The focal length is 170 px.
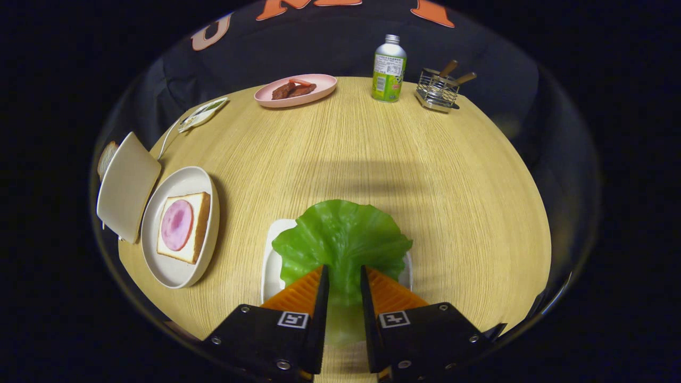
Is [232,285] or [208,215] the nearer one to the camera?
[232,285]

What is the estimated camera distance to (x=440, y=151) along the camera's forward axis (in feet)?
0.750

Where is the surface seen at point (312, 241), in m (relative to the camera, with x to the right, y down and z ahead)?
(-0.029, 0.042, 0.144)

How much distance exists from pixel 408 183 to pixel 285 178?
0.150 meters

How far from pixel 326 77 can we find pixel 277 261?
469 millimetres

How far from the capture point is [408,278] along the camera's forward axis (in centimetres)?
13.9

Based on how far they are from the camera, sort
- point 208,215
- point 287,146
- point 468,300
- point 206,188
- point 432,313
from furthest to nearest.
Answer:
point 287,146
point 206,188
point 208,215
point 468,300
point 432,313

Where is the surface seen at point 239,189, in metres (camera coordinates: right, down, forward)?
(-0.139, -0.014, 0.199)

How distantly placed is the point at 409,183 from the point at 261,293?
214 millimetres

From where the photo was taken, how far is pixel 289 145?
0.780ft

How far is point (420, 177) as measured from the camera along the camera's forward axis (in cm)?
20.5

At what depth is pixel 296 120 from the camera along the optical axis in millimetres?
271

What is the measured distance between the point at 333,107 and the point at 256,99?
175 mm

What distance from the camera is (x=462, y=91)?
0.428 meters

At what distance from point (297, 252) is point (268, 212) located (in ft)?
0.229

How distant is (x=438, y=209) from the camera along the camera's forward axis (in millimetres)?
181

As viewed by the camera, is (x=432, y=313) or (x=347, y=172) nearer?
(x=432, y=313)

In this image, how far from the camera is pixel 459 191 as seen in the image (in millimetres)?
194

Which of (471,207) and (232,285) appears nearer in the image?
(232,285)

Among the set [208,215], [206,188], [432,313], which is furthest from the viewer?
[206,188]

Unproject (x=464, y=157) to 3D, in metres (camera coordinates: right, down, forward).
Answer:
(0.188, -0.074, 0.224)

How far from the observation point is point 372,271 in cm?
12.5

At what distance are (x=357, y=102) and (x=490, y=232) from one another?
343 millimetres
